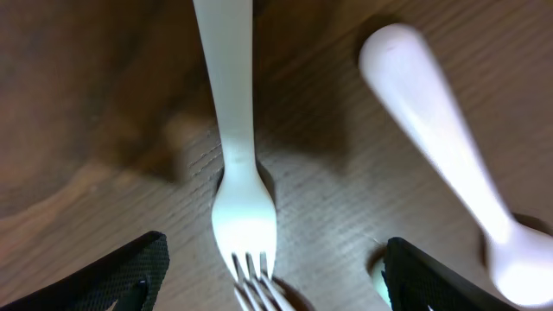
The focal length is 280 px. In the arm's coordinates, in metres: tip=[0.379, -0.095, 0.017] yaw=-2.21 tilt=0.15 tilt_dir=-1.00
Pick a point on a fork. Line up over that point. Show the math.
Fork: at (243, 214)
Going straight down, the gripper lands at: (270, 225)
Offset right in the image ≈ -0.010 m
Offset up in the image ≈ 0.005 m
Image right, in the arm's axes = (cos(yaw), sin(yaw)) = (cos(-2.21), sin(-2.21)) = (-0.597, -0.803)
Image up, in the arm's axes = (-sin(yaw), cos(yaw)) = (0.803, -0.597)
Move = offset right × image right + offset up × image up = -0.010 × (-0.597, -0.803) + 0.005 × (0.803, -0.597) = (0.010, 0.005) m
Target = tip + move = (0.379, -0.095) + (0.010, 0.005) = (0.389, -0.090) m
Distance to move = √(0.010² + 0.005²) = 0.011 m
Lined up before the move (within 0.02 m)? 0.011 < 0.02, so yes
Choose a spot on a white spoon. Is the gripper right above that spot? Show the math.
White spoon: at (400, 69)
Going straight down, the gripper lands at: (270, 225)
Offset right in the image ≈ 0.048 m
Offset up in the image ≈ 0.062 m
Image right, in the arm's axes = (cos(yaw), sin(yaw)) = (cos(-2.21), sin(-2.21)) = (-0.597, -0.803)
Image up, in the arm's axes = (-sin(yaw), cos(yaw)) = (0.803, -0.597)
Move = offset right × image right + offset up × image up = 0.048 × (-0.597, -0.803) + 0.062 × (0.803, -0.597) = (0.021, -0.076) m
Target = tip + move = (0.379, -0.095) + (0.021, -0.076) = (0.400, -0.171) m
Distance to move = √(0.021² + (-0.076)²) = 0.079 m
Lined up (within 0.02 m)? 0.079 ≥ 0.02, so no
